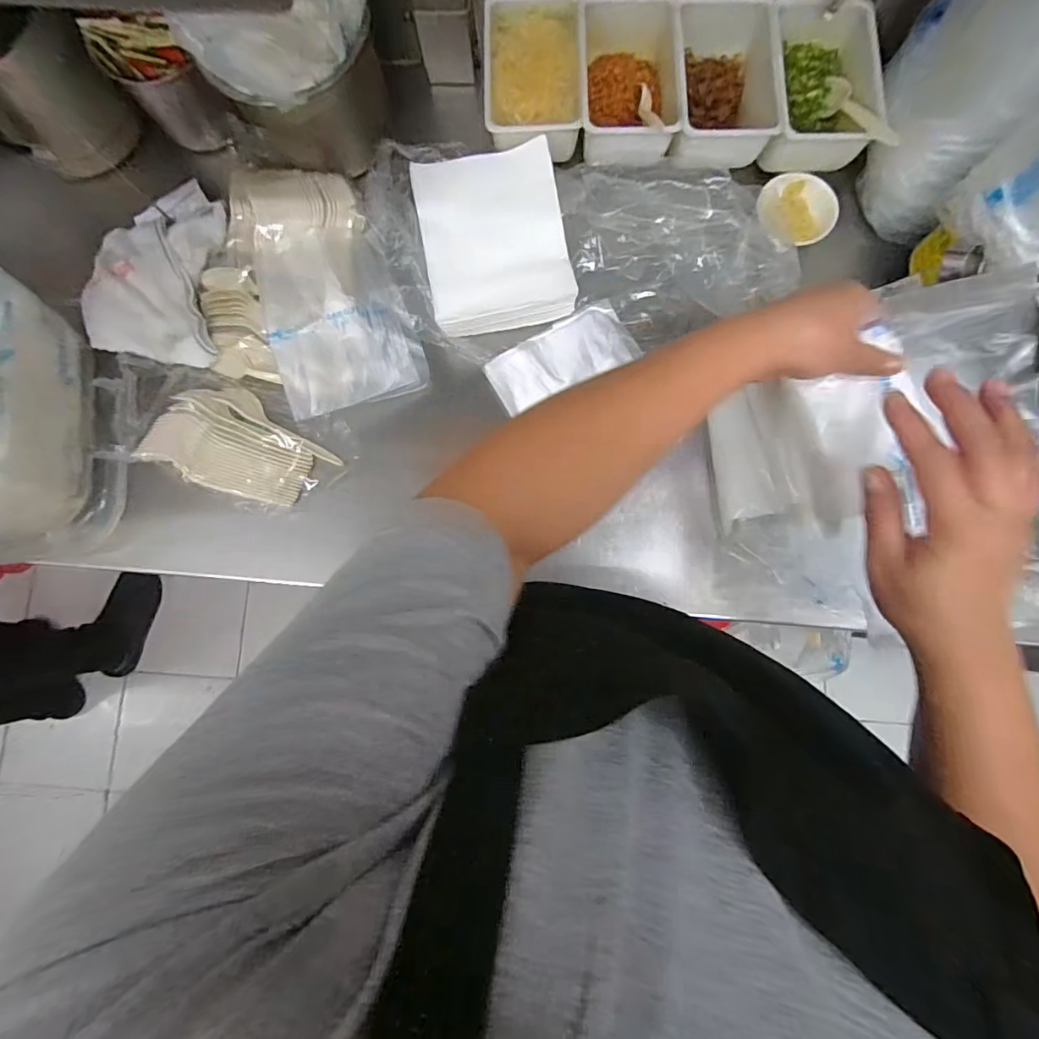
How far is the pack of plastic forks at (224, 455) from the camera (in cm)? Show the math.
Opposite edges: (172, 397), (340, 471)
Real size: about 17.3 cm
Size in the image = sqrt((340 - 172)^2 + (471 - 397)^2) = 184 px
Focal length: about 500 px
Depth = focal length * real size / size in the image = 500 * 17.3 / 184 = 47.0 cm
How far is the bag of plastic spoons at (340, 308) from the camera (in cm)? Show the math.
Opposite edges: (241, 166), (342, 411)
Real size: about 24.6 cm
Size in the image = sqrt((342 - 241)^2 + (411 - 166)^2) = 265 px
Depth = focal length * real size / size in the image = 500 * 24.6 / 265 = 46.4 cm
